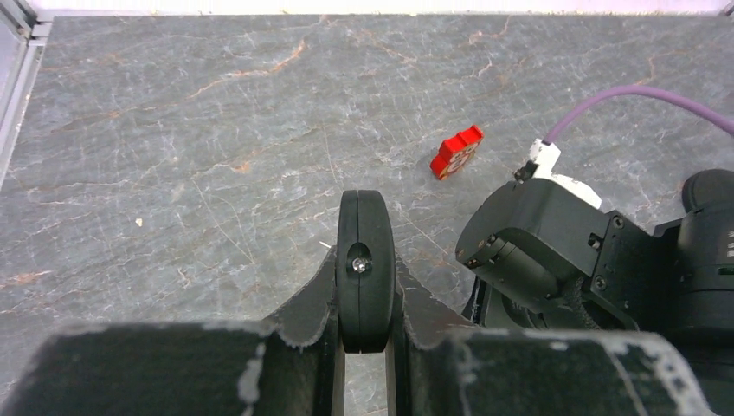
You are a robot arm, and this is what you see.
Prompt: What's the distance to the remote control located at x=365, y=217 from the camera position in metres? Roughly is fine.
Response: Approximately 0.09 metres.

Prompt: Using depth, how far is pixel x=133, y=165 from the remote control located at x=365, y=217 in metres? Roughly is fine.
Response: Looks like 0.45 metres.

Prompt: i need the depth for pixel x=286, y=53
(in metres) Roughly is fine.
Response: About 0.53 metres.

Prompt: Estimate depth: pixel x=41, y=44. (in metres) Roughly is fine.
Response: Around 0.51 metres.

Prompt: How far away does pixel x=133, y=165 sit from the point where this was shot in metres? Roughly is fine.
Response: It's roughly 0.44 metres from the lens.

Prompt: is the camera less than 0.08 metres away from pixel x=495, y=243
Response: nope

